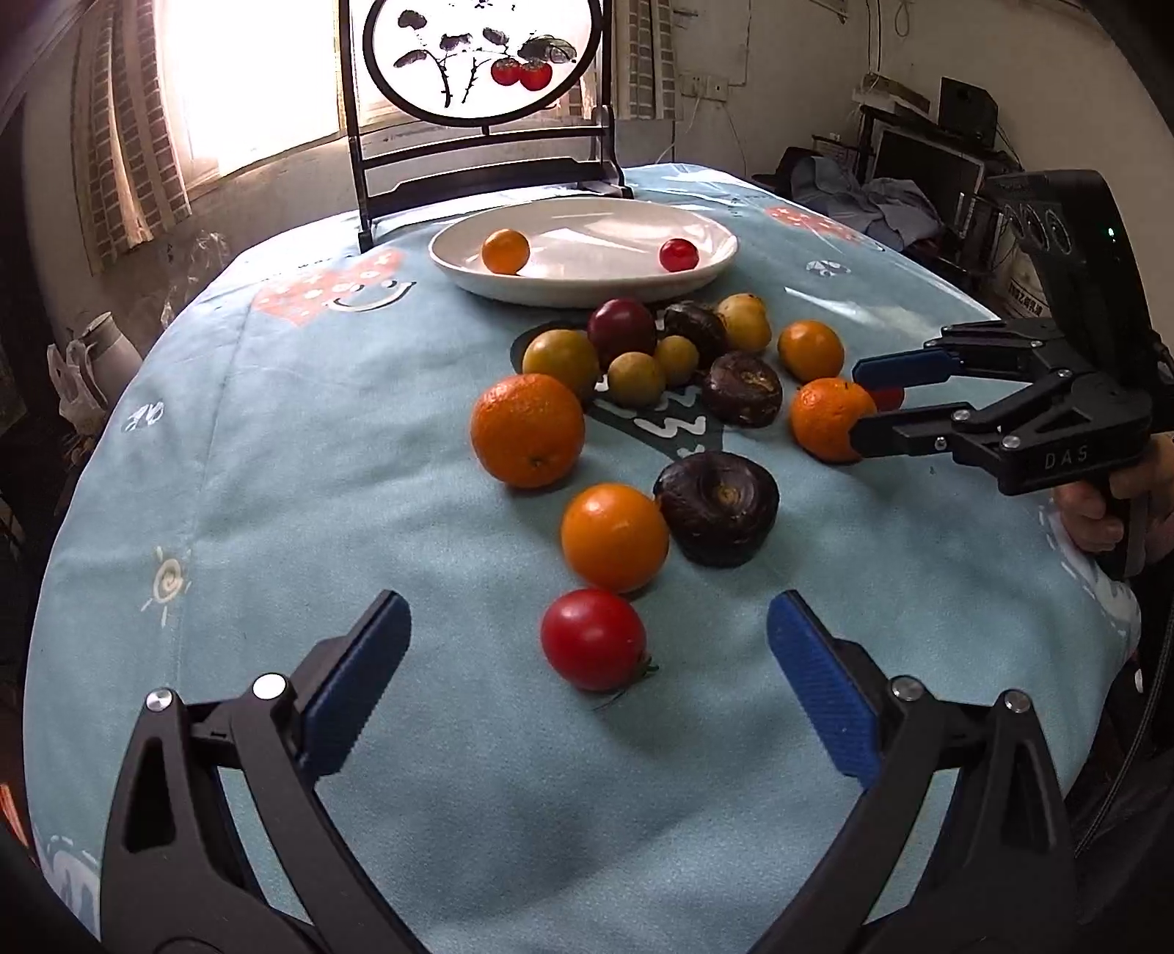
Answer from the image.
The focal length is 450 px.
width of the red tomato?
2.9 cm.
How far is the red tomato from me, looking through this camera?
11.6 cm.
